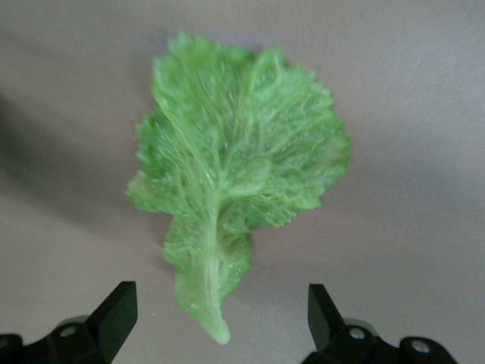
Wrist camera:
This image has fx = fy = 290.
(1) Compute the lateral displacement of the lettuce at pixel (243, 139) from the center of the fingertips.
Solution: 10 millimeters right, more or less.
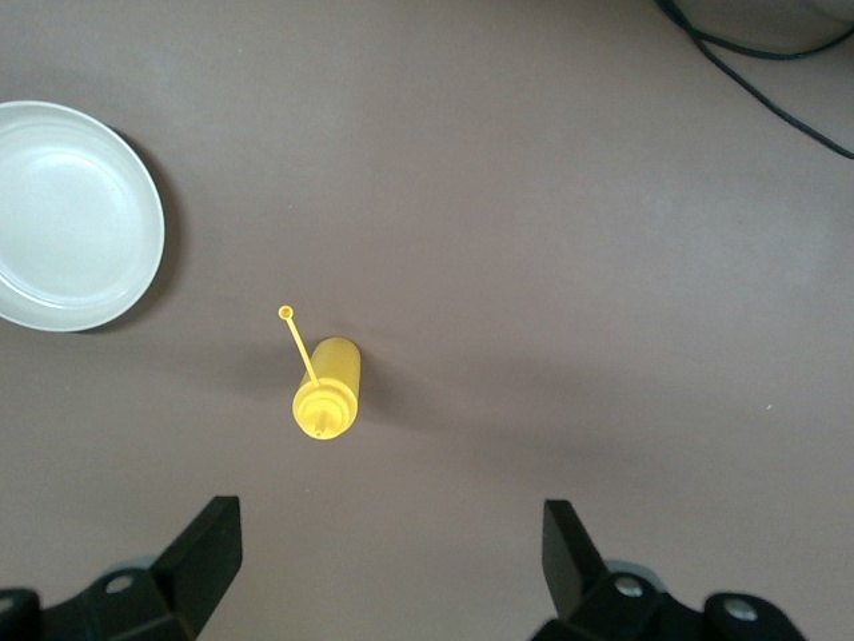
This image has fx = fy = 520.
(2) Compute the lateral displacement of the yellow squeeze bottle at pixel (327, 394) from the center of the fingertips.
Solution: 62 millimeters left, more or less.
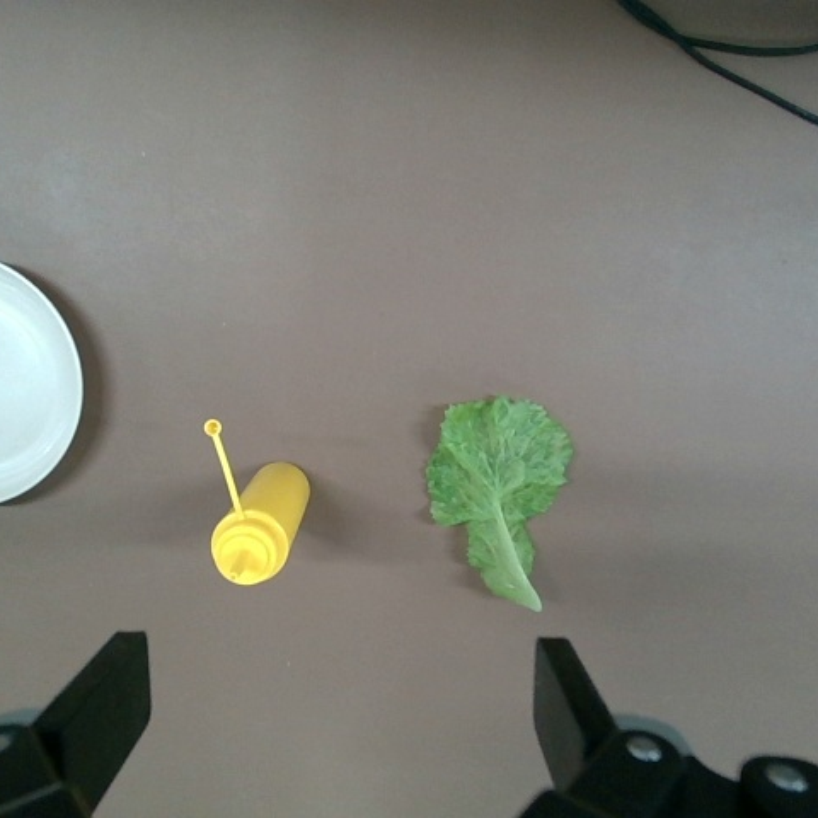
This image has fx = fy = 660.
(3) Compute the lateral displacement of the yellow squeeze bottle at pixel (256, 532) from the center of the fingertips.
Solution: 67 millimeters left, more or less.
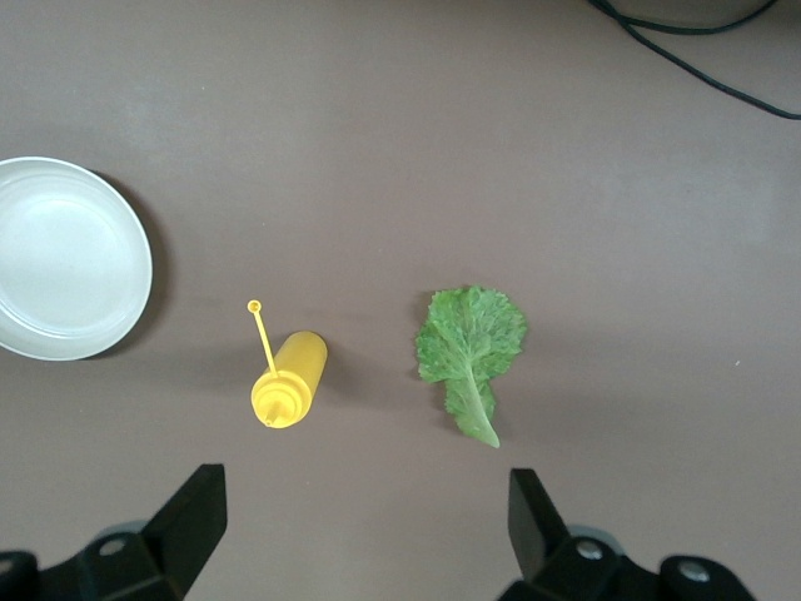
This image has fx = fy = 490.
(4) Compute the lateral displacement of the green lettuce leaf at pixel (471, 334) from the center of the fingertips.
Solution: 85 millimeters right, more or less.
